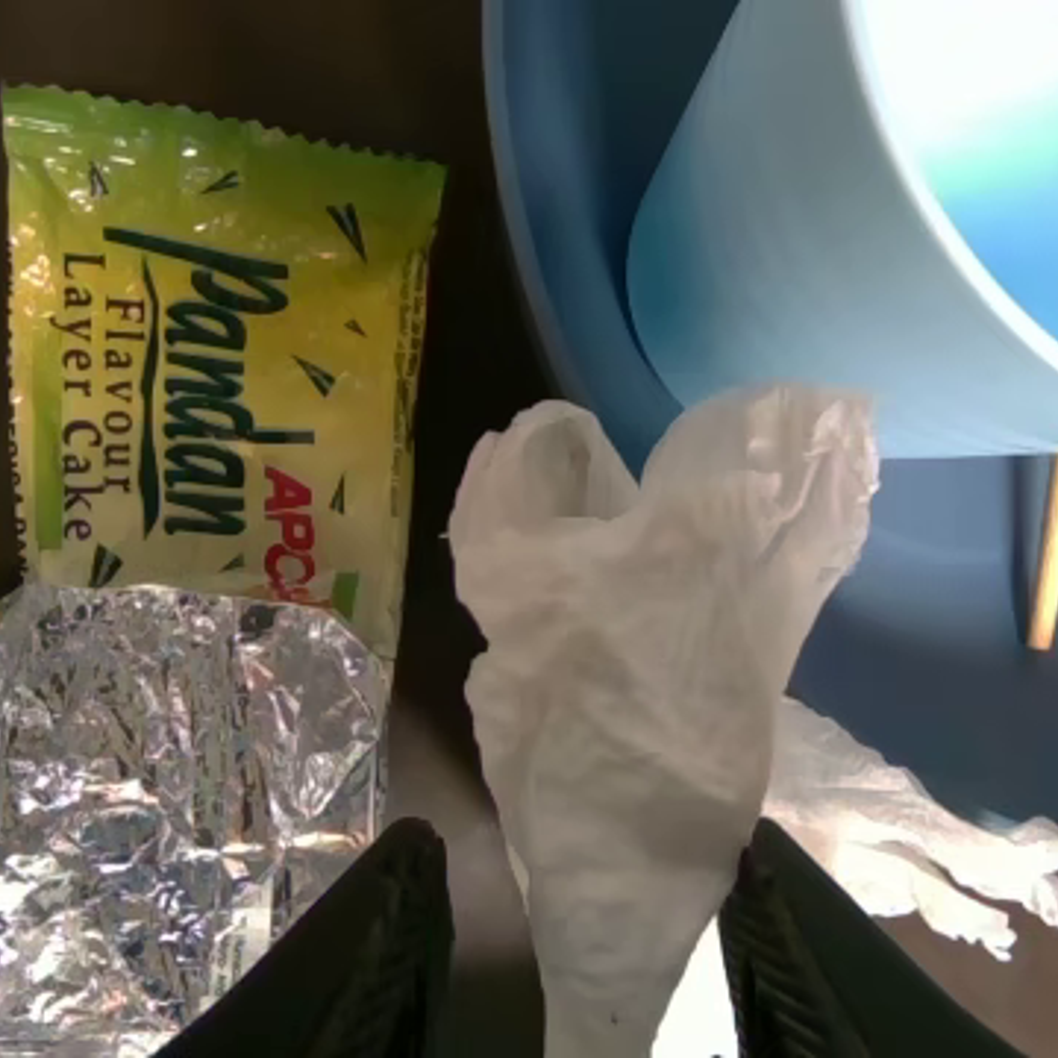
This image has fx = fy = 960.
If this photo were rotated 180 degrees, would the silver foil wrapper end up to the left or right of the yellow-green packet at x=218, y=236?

right

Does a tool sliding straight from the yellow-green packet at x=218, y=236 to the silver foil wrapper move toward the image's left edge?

yes

